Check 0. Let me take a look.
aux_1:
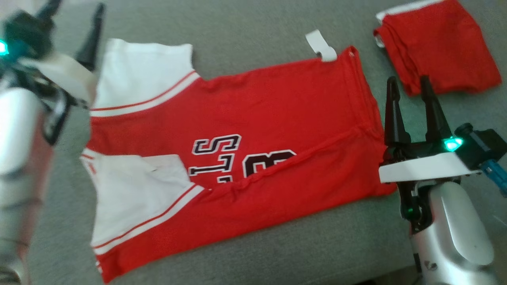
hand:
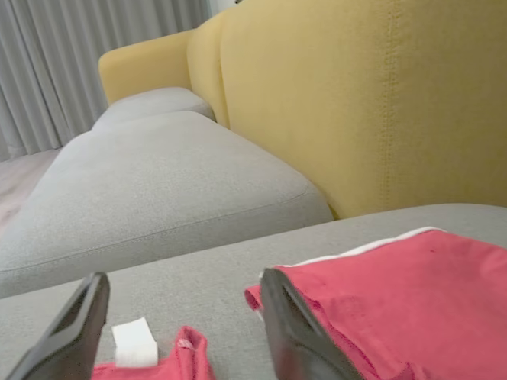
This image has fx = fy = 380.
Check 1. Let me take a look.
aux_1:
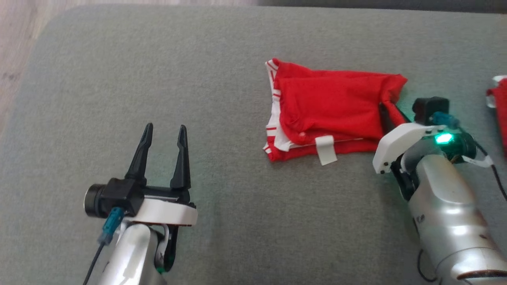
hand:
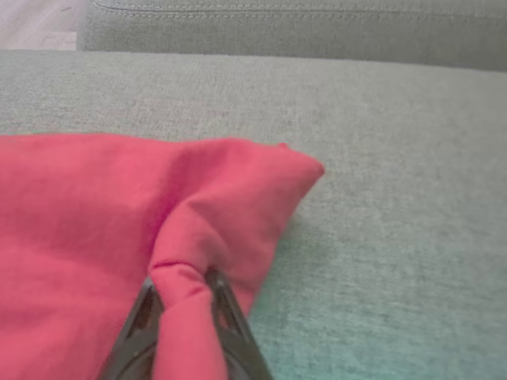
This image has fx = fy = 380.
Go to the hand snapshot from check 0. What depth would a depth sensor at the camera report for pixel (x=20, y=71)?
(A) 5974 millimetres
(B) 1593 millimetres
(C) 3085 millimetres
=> C
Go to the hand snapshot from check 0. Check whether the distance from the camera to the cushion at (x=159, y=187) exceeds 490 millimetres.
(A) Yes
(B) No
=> A
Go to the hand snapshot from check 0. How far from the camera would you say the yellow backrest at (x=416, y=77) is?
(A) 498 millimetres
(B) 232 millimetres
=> A
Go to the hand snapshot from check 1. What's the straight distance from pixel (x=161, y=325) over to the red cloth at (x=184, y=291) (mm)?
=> 11 millimetres
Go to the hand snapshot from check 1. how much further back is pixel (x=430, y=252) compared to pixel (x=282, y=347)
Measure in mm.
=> 30 millimetres
